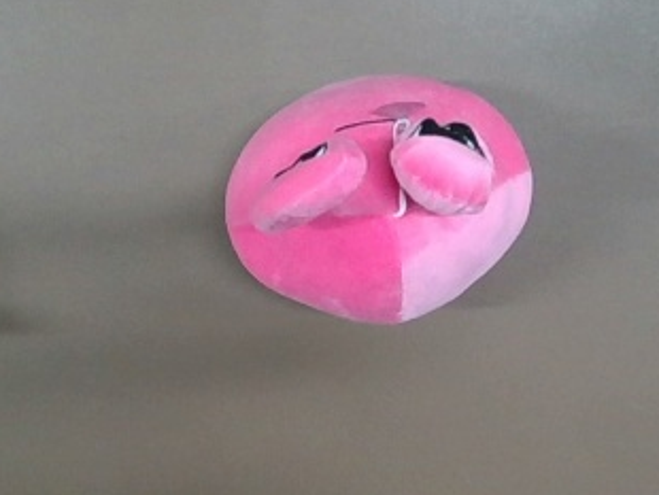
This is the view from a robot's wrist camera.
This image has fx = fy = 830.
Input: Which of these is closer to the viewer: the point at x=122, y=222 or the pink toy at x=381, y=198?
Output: pink toy at x=381, y=198
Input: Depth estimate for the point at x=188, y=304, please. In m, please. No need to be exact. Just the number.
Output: 0.61
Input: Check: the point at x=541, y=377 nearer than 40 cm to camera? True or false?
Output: False.
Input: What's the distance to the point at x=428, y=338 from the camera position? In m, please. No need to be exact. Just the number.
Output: 0.60
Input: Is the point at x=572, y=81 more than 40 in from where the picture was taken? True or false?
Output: False.
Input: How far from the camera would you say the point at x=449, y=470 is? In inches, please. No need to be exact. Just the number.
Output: 24
